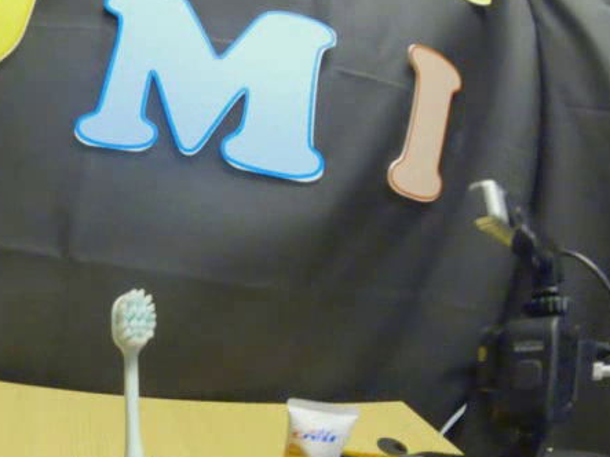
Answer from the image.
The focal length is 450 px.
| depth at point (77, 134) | 54cm |
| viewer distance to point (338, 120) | 72cm |
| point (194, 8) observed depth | 59cm |
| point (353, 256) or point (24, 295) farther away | Point (353, 256) |
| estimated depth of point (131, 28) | 55cm |
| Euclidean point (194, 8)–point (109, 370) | 65cm |
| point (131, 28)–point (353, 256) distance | 54cm |
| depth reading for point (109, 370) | 58cm |
